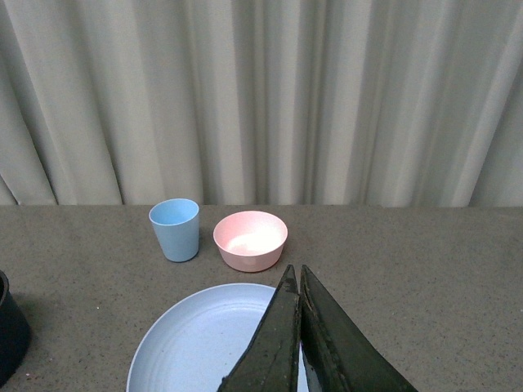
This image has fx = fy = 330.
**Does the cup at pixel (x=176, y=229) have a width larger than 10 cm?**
nope

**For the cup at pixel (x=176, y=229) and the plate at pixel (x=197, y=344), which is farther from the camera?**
the cup

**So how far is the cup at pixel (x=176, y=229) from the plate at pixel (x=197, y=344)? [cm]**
17.0 cm

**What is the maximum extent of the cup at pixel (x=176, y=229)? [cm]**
10.4 cm

